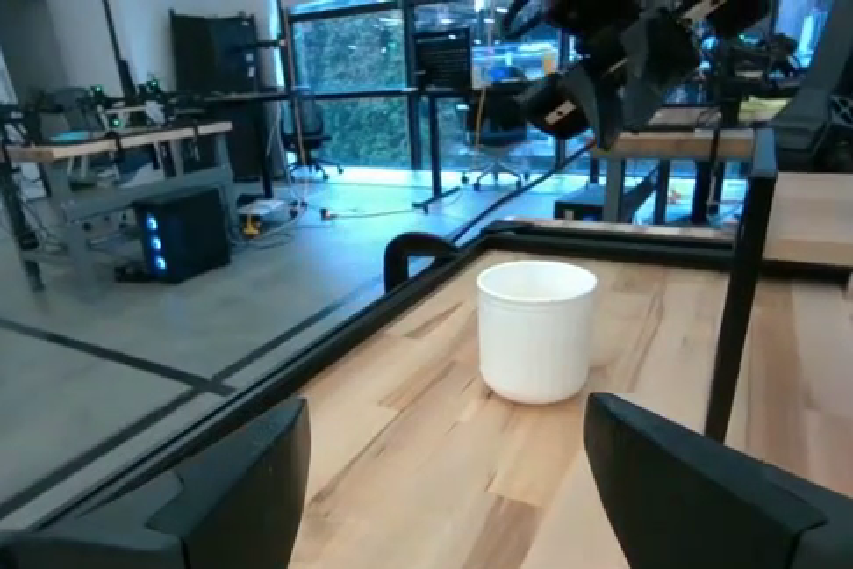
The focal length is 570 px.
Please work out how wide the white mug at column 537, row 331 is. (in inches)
3.2
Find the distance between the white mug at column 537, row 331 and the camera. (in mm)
398
